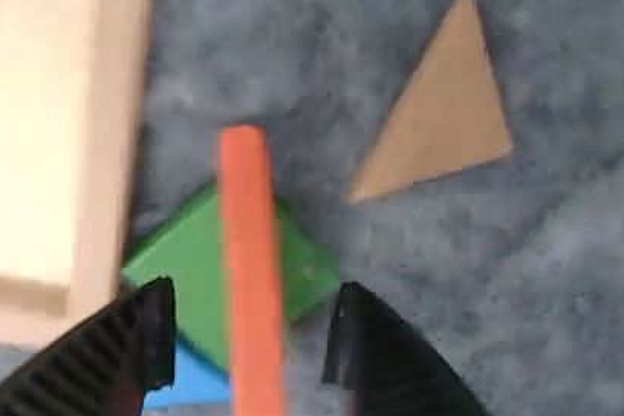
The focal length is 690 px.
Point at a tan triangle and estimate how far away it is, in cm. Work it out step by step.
Position in the image: (432, 120)
Edge pixels: (402, 91), (510, 152)
Span in pixels = √((510 - 402)² + (152 - 91)²) = 124 px
True span ≈ 2.6 cm
Depth = focal length · true span / span in pixels = 690 · 2.6 / 124 = 14.5 cm
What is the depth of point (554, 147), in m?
0.147
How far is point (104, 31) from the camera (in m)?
0.134
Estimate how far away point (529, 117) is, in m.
0.145
